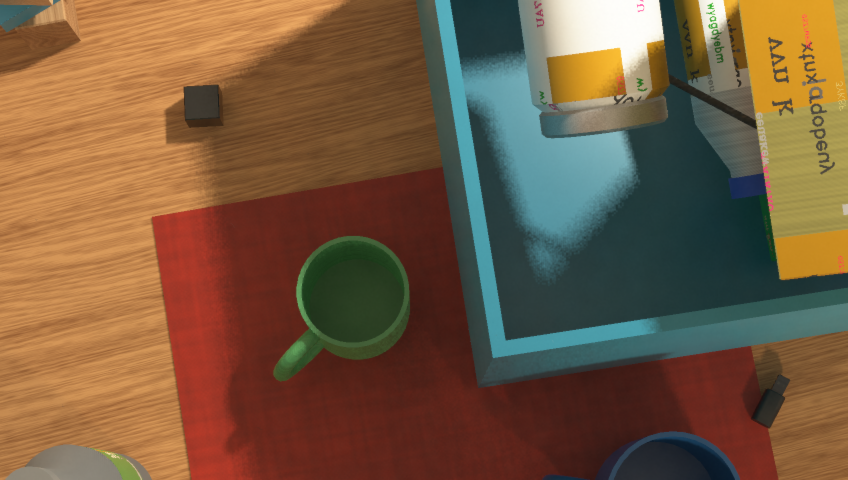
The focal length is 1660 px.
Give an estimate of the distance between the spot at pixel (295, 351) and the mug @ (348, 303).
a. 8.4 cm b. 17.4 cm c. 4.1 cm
a

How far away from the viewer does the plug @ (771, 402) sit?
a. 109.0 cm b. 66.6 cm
a

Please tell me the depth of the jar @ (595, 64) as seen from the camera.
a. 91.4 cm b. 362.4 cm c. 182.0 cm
a

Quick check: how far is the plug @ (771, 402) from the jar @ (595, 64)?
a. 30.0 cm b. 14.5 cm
a

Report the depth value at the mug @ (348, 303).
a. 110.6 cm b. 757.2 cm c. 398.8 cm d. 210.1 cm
a

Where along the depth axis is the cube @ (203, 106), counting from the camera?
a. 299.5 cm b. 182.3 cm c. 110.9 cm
c

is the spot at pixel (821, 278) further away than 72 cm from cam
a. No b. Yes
b

